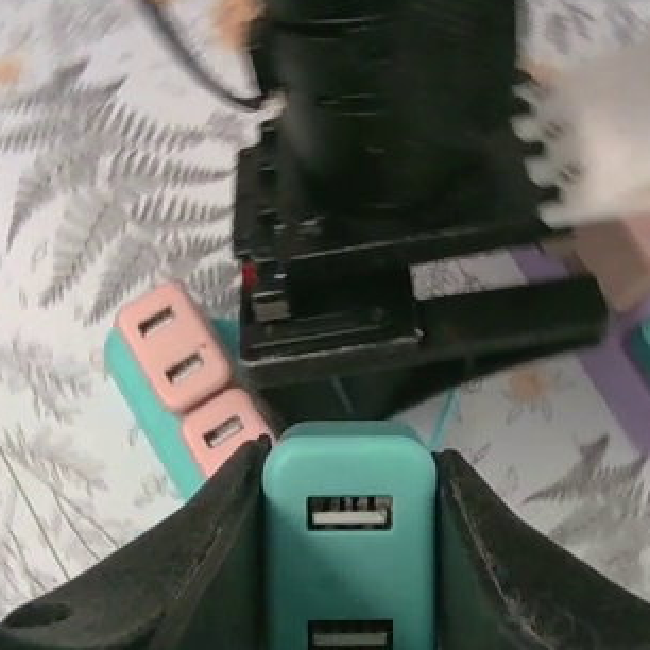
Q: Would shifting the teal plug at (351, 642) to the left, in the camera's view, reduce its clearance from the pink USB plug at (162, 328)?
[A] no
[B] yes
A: B
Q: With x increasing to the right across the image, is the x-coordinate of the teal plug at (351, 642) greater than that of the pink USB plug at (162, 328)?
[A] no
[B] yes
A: B
